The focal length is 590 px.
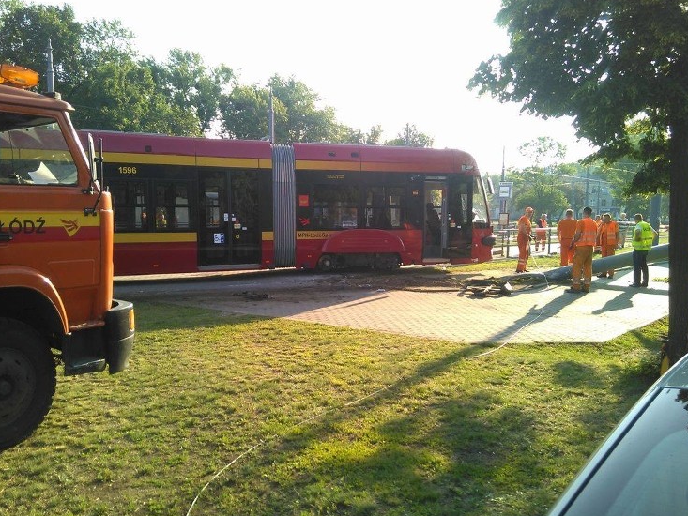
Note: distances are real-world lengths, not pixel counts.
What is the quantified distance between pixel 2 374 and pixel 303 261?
11.7m

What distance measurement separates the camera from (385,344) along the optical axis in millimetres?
8035

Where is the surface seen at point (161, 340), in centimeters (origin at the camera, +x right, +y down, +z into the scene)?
(-255, 115, 826)

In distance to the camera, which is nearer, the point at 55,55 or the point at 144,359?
the point at 144,359

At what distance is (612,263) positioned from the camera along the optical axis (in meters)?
16.2

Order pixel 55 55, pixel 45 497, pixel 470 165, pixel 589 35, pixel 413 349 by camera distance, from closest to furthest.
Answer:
pixel 45 497, pixel 589 35, pixel 413 349, pixel 470 165, pixel 55 55

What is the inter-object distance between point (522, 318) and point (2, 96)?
8.28 m

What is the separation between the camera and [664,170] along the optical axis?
285 inches

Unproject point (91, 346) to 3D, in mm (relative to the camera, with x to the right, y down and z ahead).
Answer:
(-2278, 801, 5332)

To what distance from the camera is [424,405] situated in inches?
218

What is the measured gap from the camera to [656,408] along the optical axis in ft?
7.00

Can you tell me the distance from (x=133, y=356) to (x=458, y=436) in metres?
4.38

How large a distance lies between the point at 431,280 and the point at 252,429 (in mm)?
11261

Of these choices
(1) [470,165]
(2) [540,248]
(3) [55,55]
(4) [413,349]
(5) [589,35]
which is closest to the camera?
(5) [589,35]

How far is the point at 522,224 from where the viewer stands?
17.0 meters

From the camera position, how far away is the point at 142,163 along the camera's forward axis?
14146mm

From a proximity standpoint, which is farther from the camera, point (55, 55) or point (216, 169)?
point (55, 55)

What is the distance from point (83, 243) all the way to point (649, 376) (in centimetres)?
588

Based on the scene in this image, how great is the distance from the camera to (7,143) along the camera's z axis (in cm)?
479

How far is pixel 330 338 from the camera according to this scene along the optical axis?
845 cm

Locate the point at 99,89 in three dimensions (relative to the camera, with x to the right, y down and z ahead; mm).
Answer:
(-14985, -10339, 36654)

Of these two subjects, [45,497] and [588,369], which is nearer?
[45,497]

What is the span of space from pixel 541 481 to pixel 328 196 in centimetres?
1267
